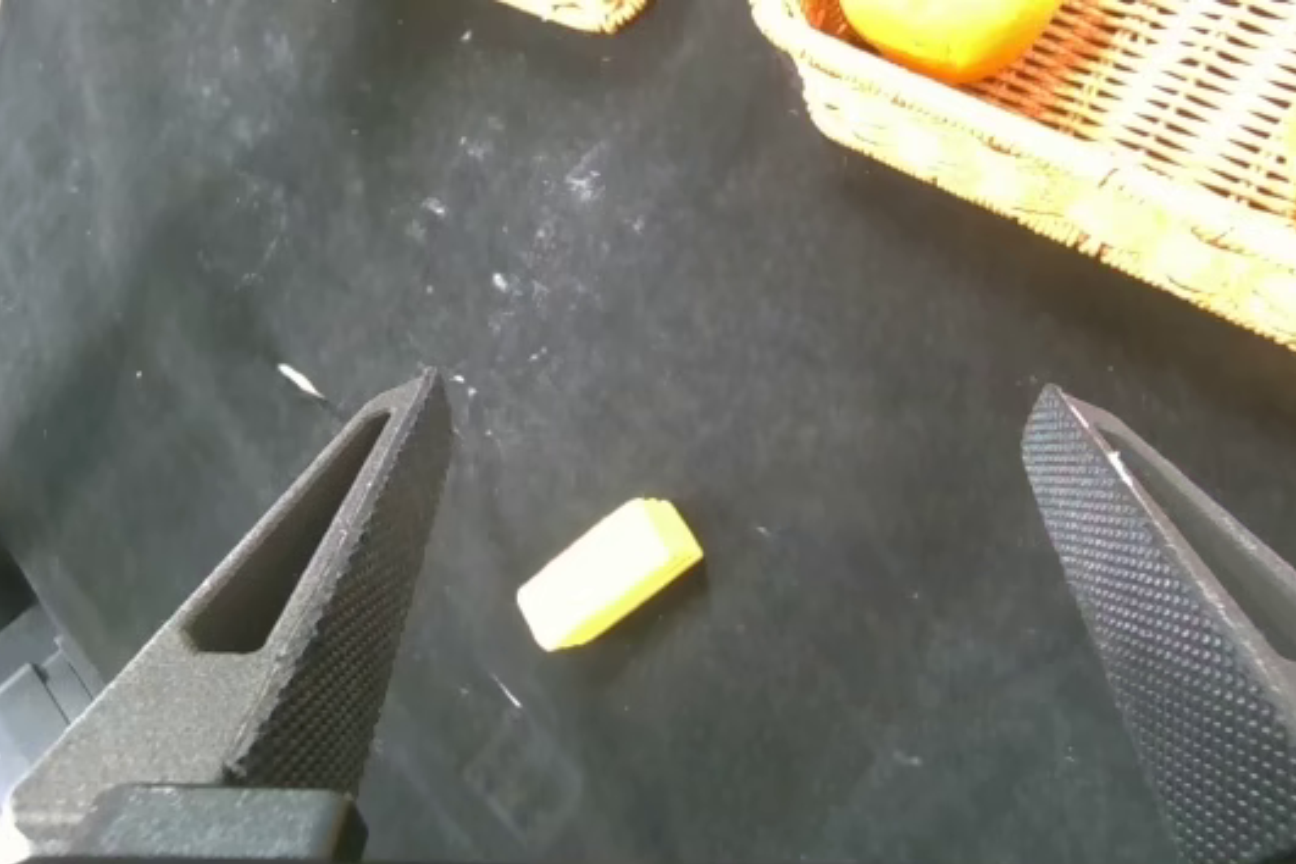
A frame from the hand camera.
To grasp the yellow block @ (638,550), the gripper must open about 0.03 m.
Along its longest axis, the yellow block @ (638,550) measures 0.07 m.
